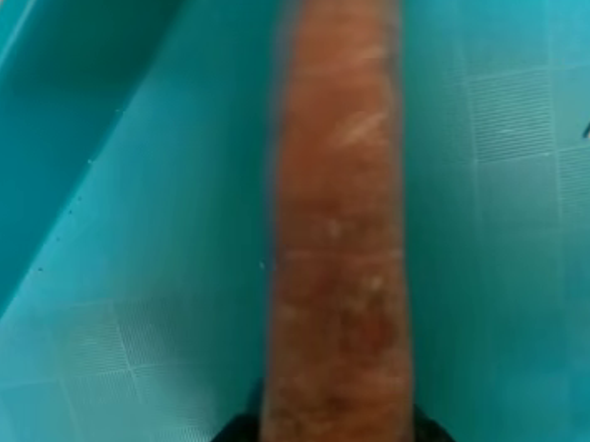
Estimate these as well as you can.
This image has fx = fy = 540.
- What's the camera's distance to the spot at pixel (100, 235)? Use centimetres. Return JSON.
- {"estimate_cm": 9.0}
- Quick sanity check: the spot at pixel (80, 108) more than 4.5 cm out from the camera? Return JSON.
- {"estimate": true}
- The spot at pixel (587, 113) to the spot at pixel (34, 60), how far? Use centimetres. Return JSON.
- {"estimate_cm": 7.9}
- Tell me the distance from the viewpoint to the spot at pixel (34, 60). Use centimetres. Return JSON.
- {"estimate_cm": 7.4}
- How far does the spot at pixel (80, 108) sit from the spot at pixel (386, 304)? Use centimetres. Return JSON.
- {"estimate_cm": 5.3}
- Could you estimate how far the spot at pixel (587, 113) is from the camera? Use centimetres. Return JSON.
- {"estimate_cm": 8.0}
